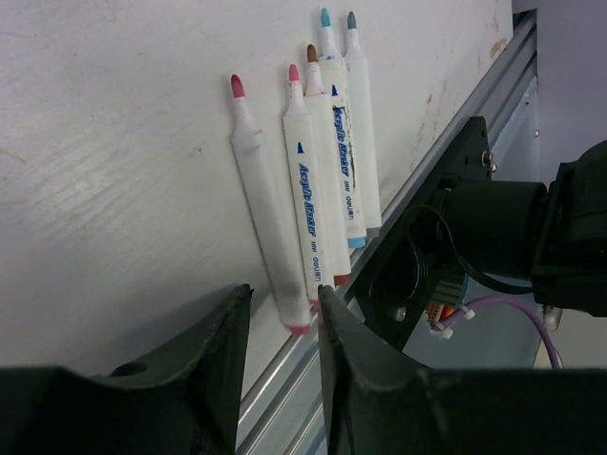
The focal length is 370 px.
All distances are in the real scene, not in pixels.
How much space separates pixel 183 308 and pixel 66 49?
8.6 cm

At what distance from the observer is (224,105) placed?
0.135 meters

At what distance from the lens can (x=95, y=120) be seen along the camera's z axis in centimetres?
10.5

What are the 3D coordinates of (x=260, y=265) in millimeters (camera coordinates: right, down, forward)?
(-18, 16, 158)

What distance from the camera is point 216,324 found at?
99 mm

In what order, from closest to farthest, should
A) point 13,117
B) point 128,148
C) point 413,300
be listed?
1. point 13,117
2. point 128,148
3. point 413,300

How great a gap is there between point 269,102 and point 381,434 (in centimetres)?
12.8

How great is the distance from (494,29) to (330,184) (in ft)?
0.911

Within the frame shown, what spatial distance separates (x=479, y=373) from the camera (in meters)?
0.033

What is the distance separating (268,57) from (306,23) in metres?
0.029

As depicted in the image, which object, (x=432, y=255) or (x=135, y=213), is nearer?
(x=135, y=213)

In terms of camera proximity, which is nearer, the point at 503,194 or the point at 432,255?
the point at 503,194

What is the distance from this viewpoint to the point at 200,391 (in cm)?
7.0

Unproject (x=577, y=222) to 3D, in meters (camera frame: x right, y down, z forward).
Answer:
(0.128, -0.002, 0.169)

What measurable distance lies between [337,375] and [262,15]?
13.2 centimetres

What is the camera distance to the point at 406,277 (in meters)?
0.229

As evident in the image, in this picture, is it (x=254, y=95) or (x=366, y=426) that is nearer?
(x=366, y=426)

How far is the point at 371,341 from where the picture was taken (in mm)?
90

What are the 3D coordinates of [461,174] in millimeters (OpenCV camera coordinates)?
(118, -40, 276)

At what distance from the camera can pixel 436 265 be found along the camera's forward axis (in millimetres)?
251

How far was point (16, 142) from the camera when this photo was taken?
0.093 meters

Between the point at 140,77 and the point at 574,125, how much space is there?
0.508m

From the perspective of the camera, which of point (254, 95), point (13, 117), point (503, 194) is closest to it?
point (13, 117)
